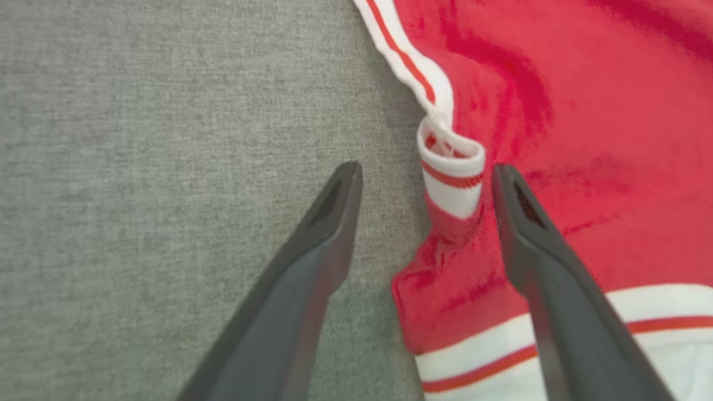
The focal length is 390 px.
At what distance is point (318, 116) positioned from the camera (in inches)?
4.85

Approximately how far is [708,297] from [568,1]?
12.5 cm

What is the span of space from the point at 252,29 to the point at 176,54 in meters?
0.024

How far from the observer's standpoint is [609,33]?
0.143 m

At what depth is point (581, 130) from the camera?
0.125 m

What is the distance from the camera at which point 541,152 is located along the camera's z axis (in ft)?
0.404

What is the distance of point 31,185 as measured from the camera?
10.8cm

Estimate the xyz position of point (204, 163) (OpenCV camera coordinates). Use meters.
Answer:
(-0.042, -0.011, 0.115)

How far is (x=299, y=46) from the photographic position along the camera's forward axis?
12.6cm

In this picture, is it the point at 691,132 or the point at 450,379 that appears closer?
the point at 450,379

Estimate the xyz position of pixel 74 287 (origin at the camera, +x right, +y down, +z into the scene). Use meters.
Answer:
(-0.069, 0.021, 0.107)

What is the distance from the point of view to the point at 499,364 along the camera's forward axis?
110 mm

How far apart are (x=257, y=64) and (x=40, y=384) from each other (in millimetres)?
97

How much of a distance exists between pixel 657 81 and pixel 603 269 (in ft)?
0.290

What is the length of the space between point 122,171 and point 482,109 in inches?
4.23

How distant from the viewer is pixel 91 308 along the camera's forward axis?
106 millimetres

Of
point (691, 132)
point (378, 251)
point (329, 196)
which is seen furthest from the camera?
point (691, 132)

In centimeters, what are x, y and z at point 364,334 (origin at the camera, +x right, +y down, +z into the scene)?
(0.3, 3.7, 11.5)

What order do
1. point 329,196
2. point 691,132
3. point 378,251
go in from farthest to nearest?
point 691,132
point 378,251
point 329,196

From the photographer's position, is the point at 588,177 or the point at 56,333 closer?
the point at 56,333

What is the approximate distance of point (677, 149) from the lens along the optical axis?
0.136 m

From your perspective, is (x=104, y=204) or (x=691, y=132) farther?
(x=691, y=132)

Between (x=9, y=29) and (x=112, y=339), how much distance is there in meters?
0.091
